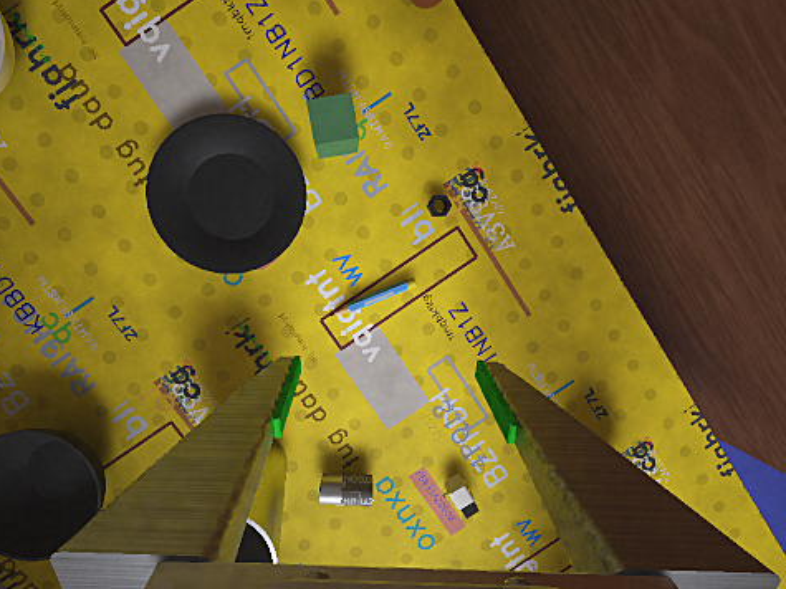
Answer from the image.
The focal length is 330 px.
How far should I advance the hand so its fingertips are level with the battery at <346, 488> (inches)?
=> 4.6 in
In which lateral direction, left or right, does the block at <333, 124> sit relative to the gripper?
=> left
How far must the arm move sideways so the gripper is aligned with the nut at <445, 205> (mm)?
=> right: 66 mm
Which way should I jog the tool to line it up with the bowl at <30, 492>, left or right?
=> left
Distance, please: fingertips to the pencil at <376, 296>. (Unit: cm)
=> 18.2 cm
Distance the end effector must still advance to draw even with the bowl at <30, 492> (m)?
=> 0.113 m
